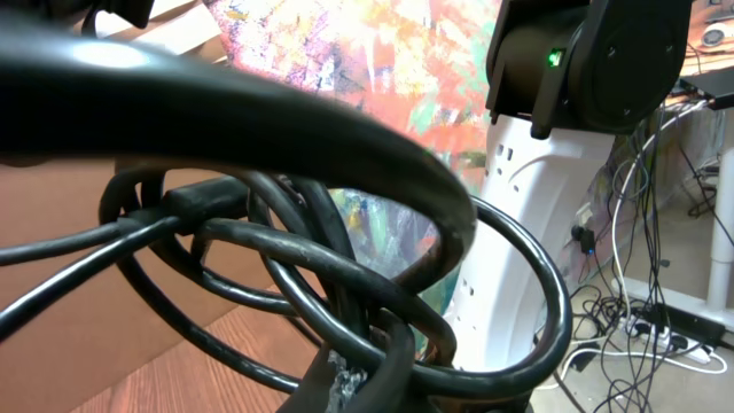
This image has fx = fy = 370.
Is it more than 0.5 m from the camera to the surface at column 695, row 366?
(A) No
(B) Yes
(B)
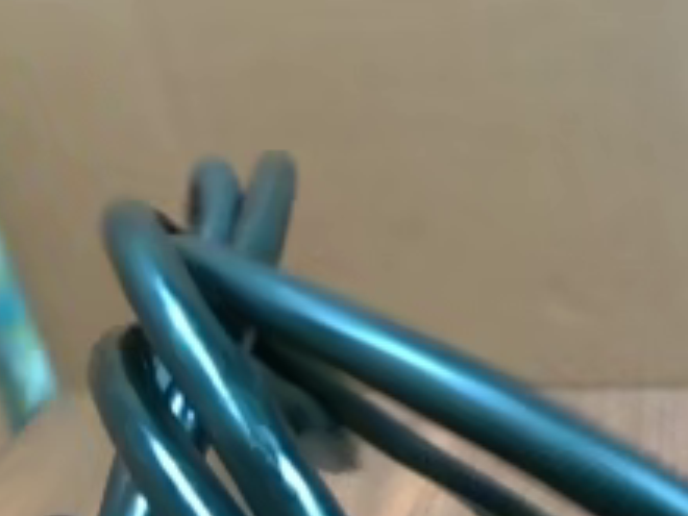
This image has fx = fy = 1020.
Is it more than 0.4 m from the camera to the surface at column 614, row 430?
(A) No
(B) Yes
(B)
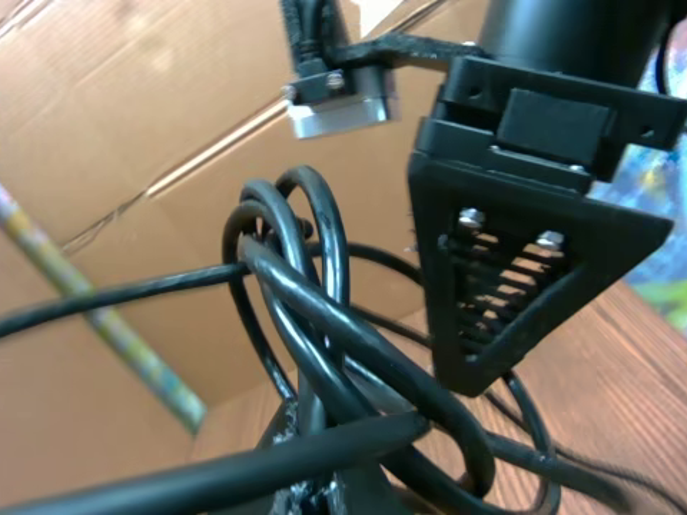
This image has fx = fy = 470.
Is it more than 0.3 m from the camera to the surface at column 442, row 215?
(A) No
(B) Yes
(A)
